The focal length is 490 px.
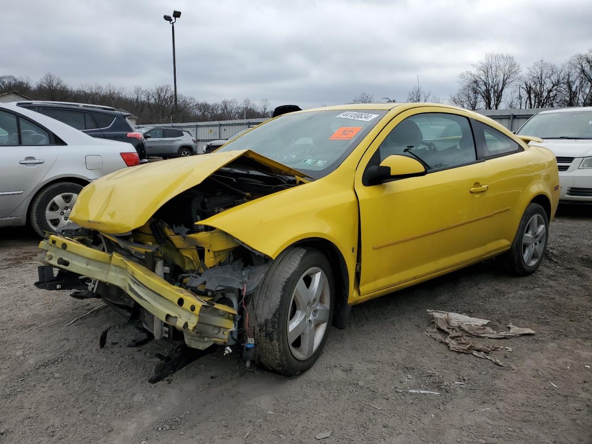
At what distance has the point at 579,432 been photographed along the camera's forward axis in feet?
7.68

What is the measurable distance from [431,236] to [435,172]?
1.57 ft

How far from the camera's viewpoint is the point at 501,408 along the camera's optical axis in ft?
8.33

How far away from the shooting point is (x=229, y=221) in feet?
8.13

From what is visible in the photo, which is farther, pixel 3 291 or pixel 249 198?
pixel 3 291

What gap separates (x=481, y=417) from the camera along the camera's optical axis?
2.46m

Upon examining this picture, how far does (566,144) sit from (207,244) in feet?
24.4

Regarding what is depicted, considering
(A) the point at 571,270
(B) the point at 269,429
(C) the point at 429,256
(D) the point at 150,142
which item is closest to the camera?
(B) the point at 269,429

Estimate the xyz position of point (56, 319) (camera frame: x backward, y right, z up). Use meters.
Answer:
(-3.57, -1.75, -0.71)

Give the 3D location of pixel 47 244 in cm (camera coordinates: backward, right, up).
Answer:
(-305, -155, -14)

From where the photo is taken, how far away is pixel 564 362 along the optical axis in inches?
120

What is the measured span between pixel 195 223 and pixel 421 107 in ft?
6.98

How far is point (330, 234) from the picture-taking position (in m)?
2.82

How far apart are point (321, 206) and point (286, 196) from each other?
22cm

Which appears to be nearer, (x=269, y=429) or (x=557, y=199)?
(x=269, y=429)

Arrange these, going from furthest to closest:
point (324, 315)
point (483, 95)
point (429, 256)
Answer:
1. point (483, 95)
2. point (429, 256)
3. point (324, 315)

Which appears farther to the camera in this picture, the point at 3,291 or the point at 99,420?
the point at 3,291

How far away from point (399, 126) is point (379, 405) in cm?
190

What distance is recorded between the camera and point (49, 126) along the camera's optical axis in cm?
575

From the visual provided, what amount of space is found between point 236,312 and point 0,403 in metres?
1.33

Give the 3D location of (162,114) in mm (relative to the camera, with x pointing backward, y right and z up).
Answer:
(-47281, -12923, 10415)

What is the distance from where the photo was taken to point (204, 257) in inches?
101

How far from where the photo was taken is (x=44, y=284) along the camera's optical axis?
320cm
